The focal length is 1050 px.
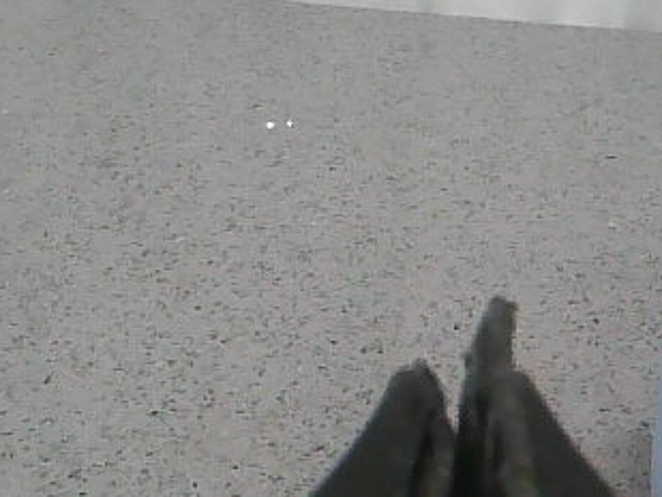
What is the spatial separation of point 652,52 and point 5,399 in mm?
482

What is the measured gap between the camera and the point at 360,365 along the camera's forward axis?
455 mm

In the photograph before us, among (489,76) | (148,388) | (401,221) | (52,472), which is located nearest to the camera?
(52,472)

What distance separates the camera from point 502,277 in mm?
504

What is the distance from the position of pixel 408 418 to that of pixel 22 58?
63.0 centimetres

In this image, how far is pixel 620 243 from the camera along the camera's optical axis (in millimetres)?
526

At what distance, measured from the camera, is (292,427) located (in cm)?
42.6

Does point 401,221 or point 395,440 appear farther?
point 401,221

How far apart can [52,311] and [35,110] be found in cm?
19.0

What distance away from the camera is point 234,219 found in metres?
0.545

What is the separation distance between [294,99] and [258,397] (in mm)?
258

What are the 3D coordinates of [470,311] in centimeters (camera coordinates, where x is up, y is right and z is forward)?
(-2.9, 6.4, 48.3)

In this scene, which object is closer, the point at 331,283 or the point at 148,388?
the point at 148,388

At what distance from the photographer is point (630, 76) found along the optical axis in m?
0.681

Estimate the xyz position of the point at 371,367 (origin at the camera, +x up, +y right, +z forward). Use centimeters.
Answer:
(-5.1, 1.8, 45.4)

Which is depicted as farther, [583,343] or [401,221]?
[401,221]

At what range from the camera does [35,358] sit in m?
0.463

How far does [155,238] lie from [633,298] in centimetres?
23.4

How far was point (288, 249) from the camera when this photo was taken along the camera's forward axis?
52.3 cm

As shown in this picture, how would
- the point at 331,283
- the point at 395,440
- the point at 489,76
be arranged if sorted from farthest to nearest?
the point at 489,76 → the point at 331,283 → the point at 395,440

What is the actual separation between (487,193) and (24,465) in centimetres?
26.9

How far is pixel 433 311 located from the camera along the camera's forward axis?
483 mm

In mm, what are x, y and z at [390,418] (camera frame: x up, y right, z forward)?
(-17, 6, 108)
